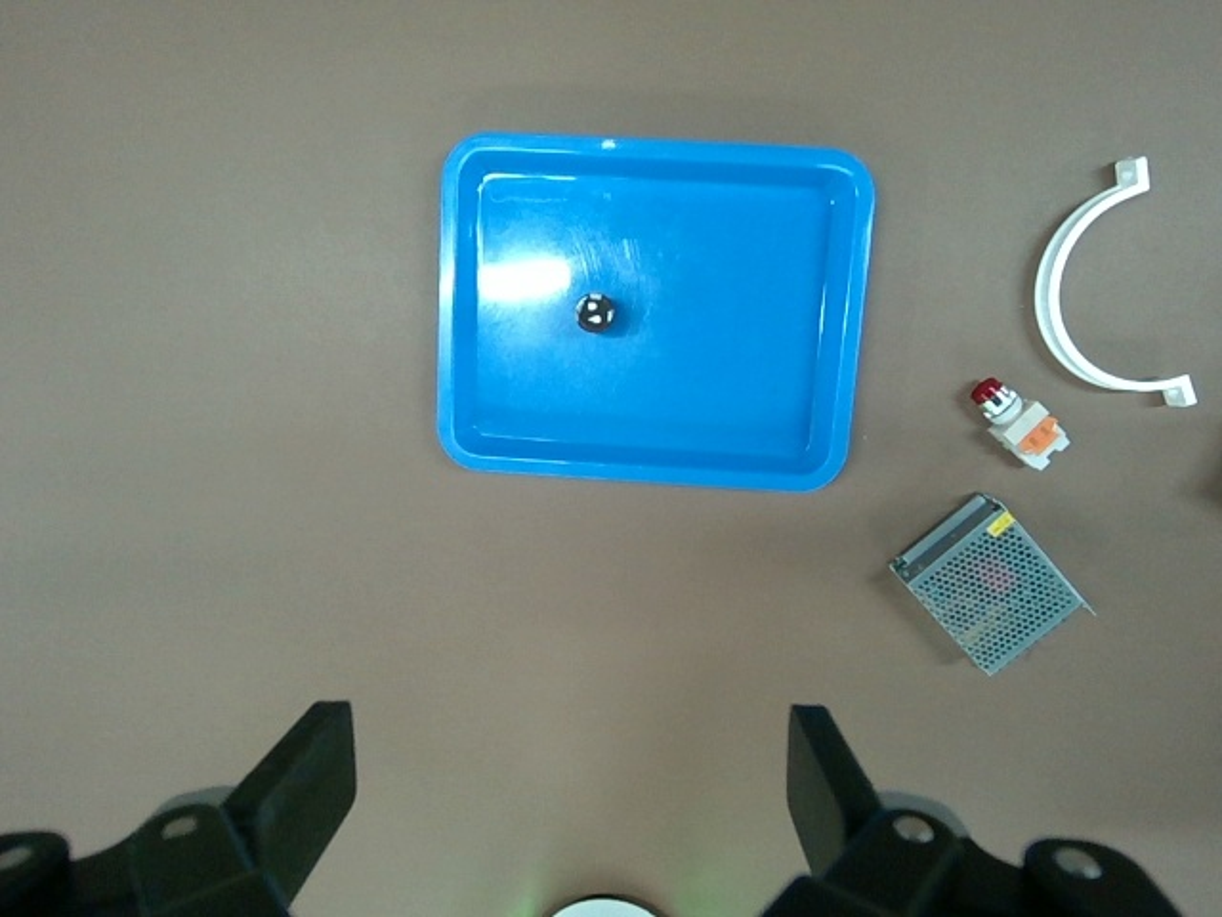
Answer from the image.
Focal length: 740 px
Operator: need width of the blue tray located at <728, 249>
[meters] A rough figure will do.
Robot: about 0.33 m
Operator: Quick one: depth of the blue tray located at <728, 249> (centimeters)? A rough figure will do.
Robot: about 60 cm
